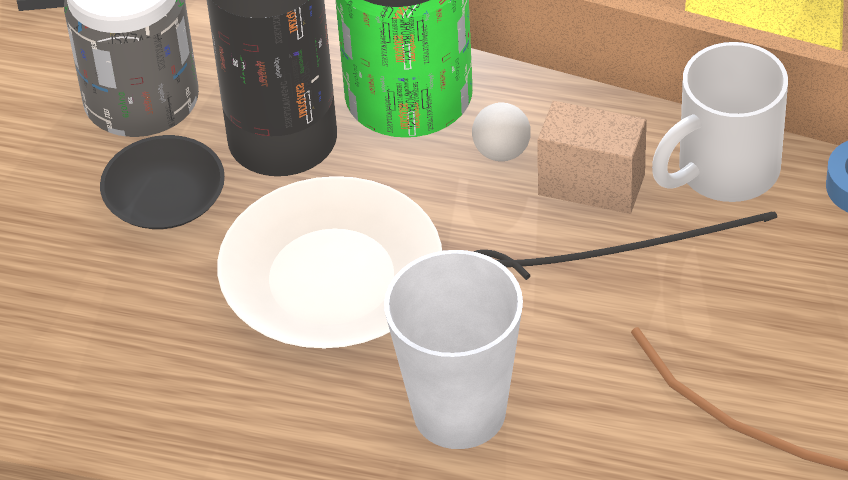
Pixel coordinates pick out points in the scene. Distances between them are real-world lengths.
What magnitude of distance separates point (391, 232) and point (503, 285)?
0.548 feet

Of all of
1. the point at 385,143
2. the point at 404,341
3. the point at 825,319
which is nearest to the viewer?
the point at 404,341

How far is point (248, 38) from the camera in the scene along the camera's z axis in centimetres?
171.7

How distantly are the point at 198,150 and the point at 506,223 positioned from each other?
217 mm

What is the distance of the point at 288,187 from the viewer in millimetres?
1781

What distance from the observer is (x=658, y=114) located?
72.35 inches

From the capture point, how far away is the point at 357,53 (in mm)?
1781

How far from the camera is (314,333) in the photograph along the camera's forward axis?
5.606ft

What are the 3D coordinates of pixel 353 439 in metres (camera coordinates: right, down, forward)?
(-0.044, 0.124, 1.667)

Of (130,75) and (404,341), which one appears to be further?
(130,75)

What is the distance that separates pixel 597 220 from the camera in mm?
1777

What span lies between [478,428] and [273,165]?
0.27 metres

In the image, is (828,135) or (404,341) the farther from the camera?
(828,135)

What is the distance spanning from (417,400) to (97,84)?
346mm

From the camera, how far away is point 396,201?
5.812ft

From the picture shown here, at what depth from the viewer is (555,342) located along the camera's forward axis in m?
1.71

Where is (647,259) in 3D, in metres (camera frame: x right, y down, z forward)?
(0.147, 0.013, 1.753)

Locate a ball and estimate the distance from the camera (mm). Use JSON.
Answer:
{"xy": [501, 132], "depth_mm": 1786}
